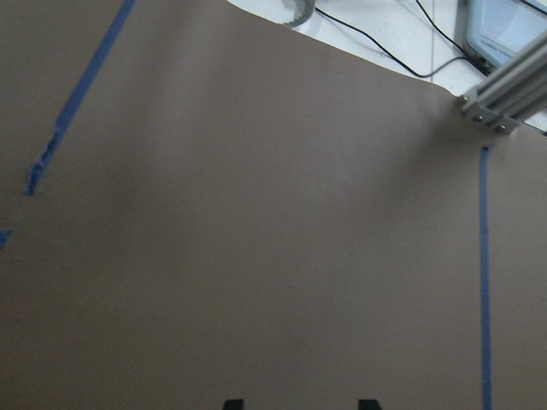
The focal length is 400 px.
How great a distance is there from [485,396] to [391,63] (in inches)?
18.25

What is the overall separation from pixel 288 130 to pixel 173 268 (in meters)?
0.165

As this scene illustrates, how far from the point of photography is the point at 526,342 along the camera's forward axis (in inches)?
14.34

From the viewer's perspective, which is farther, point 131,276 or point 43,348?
point 131,276

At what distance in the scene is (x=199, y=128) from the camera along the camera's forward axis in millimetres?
340

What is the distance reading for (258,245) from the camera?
1.041 ft

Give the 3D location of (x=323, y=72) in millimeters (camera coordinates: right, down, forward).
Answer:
(51, -139, 409)

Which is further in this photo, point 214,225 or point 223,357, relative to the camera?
point 214,225

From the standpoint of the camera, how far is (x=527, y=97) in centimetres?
41.0

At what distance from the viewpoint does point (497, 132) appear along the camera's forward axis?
1.510 ft

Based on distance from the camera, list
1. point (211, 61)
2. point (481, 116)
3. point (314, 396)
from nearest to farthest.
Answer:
point (314, 396) → point (211, 61) → point (481, 116)

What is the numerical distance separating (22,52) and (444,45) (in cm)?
61.0

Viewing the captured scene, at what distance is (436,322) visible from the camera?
0.342m

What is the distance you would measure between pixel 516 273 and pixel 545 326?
55mm

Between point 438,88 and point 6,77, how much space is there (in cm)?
42.6

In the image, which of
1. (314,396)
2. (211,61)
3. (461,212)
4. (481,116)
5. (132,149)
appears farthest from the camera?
(481,116)

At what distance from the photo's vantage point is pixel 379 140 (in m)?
0.399

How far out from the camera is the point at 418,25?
656 millimetres

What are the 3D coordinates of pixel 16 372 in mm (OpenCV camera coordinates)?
(-155, 100, 238)

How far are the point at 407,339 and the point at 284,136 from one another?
0.671 feet

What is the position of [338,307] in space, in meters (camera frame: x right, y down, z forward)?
(0.052, 0.080, 0.320)

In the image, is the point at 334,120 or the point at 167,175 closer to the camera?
the point at 167,175

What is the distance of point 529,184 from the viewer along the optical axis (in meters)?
0.446
